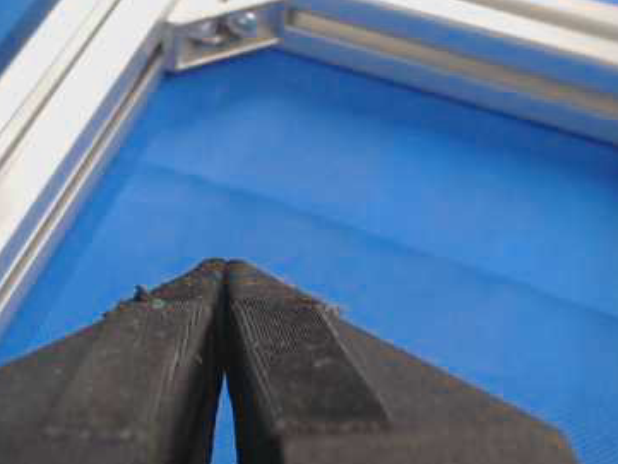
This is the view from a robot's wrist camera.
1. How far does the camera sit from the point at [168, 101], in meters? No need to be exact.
0.33 meters
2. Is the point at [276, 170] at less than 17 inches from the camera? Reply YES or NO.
YES
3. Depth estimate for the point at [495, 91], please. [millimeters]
339 millimeters
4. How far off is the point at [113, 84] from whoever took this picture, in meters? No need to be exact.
0.29 meters
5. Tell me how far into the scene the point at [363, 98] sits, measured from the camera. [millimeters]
343 millimeters
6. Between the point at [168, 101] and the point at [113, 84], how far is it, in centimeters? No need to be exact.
4 centimeters
